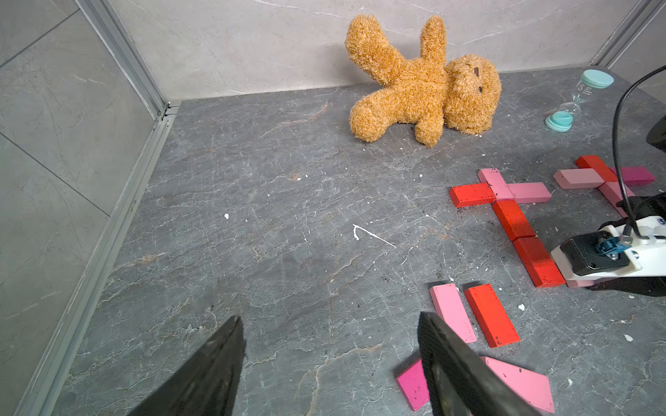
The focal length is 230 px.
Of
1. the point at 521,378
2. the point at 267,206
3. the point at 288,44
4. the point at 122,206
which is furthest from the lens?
the point at 288,44

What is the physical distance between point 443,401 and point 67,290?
50.7 cm

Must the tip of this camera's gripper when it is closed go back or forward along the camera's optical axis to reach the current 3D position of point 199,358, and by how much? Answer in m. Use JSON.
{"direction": "back", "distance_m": 0.025}

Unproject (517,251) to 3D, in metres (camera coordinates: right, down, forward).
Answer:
(0.260, 0.069, 0.326)

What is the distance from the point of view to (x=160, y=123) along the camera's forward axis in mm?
535

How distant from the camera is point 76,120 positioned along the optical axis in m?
0.38

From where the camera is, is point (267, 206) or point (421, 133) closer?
point (267, 206)

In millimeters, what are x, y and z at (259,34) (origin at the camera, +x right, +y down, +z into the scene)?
(-157, -332, 496)

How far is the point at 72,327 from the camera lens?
0.961ft

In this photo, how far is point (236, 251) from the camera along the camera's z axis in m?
0.33

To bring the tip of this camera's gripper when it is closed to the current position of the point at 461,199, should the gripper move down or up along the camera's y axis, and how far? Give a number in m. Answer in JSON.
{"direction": "up", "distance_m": 0.050}

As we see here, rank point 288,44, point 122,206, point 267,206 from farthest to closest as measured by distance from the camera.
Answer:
point 288,44 > point 122,206 > point 267,206

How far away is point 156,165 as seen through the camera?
43.0 cm

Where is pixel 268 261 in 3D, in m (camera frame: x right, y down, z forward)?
(-0.089, 0.081, 0.323)

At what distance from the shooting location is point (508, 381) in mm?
233

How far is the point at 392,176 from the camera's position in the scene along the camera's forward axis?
40.5cm

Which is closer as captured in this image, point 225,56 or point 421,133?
point 421,133

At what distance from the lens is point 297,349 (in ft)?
0.87

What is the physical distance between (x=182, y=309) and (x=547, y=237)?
511mm

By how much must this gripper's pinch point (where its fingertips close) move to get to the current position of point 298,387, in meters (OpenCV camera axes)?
(-0.036, 0.137, 0.151)

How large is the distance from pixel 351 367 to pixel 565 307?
0.27m

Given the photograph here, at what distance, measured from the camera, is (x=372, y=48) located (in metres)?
0.41

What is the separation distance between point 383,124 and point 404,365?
1.090ft

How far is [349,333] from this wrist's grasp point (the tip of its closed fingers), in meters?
0.20

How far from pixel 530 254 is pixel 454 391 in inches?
13.15

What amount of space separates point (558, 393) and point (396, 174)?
0.31m
